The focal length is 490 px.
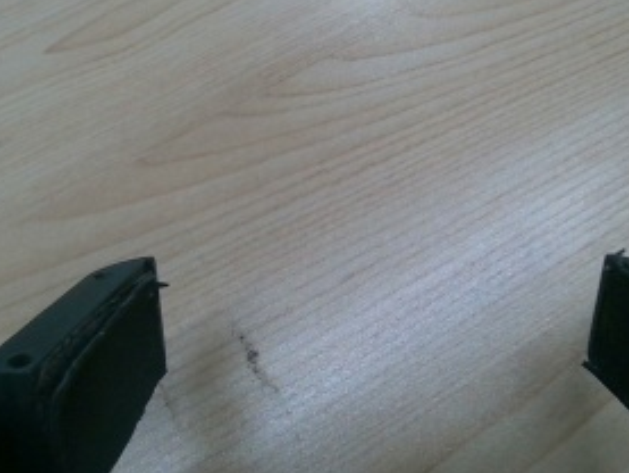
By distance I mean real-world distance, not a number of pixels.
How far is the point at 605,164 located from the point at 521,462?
77 mm

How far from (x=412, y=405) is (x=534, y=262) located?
0.149ft

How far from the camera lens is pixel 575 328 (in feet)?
0.360

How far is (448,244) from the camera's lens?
12.0 centimetres

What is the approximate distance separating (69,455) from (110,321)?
0.061ft

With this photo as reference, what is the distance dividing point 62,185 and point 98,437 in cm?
8.7

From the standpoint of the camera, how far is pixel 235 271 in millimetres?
122

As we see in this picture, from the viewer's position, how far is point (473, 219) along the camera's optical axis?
0.402ft

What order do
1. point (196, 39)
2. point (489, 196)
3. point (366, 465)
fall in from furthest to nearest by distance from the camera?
point (196, 39) > point (489, 196) > point (366, 465)

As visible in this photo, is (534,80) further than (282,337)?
Yes

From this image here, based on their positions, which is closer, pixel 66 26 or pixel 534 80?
pixel 534 80

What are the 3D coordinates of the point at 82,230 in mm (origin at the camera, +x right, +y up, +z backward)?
(-61, 1, -130)

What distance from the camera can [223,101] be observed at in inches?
5.66

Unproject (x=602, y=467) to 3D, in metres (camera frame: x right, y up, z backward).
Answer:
(0.059, -0.047, -0.098)

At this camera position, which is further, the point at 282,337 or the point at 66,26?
the point at 66,26

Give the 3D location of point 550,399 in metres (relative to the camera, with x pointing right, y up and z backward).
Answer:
(0.051, -0.035, -0.104)

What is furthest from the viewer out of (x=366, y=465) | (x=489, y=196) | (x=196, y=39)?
(x=196, y=39)

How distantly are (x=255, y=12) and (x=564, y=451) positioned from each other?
0.481 feet

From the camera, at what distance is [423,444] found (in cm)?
10.2

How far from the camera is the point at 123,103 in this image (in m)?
0.146

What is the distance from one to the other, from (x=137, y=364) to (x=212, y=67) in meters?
0.099

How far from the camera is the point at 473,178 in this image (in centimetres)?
12.7

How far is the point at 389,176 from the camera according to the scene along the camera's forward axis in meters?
0.129
